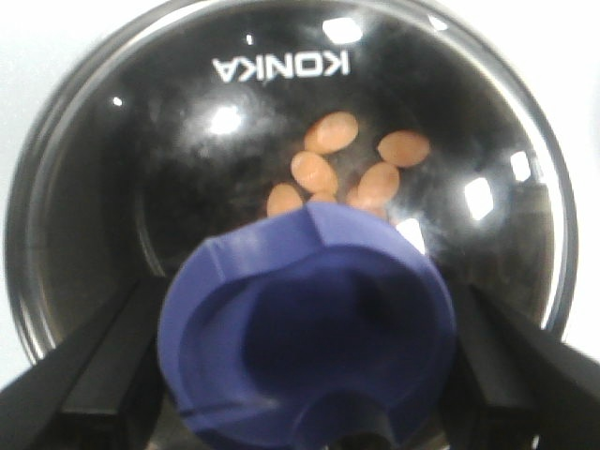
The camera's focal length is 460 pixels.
Prompt: Tell which is farther away: the ham at pixel (x=379, y=186) or the purple-blue knob at pixel (x=308, y=319).
Response: ham

Prompt: Tell me how far into the scene the point at (x=322, y=29) sits, measured from the camera. (Unit: centimetres) Digits only.
Response: 17.7

Prompt: I'd like the distance from the camera to the point at (x=298, y=413). (Unit: centimetres) Digits only.
Response: 8.1

Prompt: Estimate how far from the lens the point at (x=238, y=349) is. (Unit: centimetres) Digits only.
Response: 8.5

Prompt: Camera distance of the point at (x=551, y=364) (centimetres)? Digits only.
Response: 7.4

